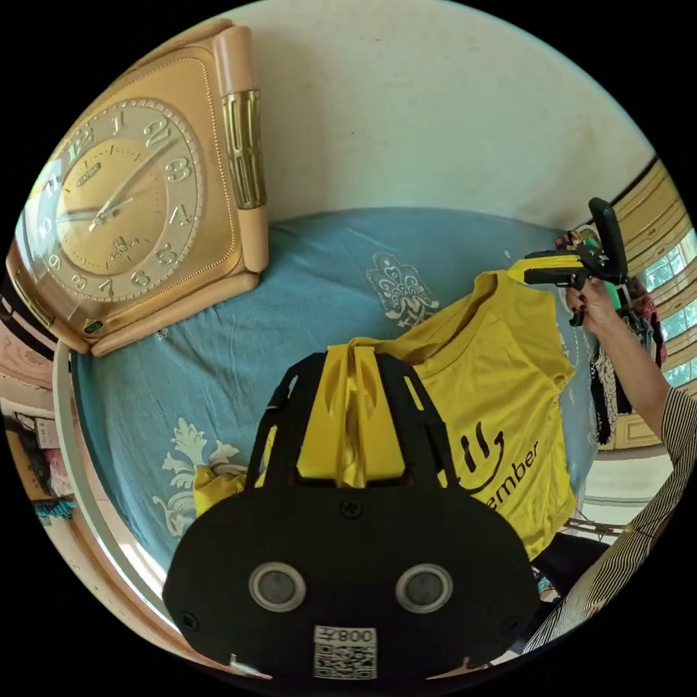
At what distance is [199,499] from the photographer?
0.183 metres

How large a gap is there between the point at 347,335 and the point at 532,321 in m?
0.490

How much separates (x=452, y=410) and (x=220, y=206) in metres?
0.461

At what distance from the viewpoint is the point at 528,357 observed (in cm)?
37.3

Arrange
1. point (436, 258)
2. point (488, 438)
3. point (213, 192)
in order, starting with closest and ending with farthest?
point (213, 192), point (488, 438), point (436, 258)

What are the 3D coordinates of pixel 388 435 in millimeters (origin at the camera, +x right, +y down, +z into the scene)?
(14, 30, 72)

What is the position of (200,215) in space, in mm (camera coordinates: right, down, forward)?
(-195, -180, 185)

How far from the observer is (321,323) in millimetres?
306

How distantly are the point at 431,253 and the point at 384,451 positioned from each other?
0.431 metres

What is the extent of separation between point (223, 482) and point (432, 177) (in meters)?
0.693

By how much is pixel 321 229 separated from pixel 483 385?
0.426 m

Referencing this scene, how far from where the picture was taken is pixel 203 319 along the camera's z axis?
0.278 metres

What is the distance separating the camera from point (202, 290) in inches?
10.14

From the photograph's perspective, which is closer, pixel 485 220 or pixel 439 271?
pixel 439 271

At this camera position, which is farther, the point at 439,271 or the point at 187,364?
the point at 439,271

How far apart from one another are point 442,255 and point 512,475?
506mm

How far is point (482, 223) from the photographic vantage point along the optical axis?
1.525 ft

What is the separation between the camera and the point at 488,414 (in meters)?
0.327

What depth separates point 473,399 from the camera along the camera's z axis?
0.326m

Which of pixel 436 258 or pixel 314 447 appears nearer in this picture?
pixel 314 447

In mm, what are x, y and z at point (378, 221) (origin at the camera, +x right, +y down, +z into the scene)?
(60, -282, 380)

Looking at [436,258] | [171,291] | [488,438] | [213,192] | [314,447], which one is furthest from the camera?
[436,258]

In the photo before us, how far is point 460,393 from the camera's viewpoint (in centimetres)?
32.3
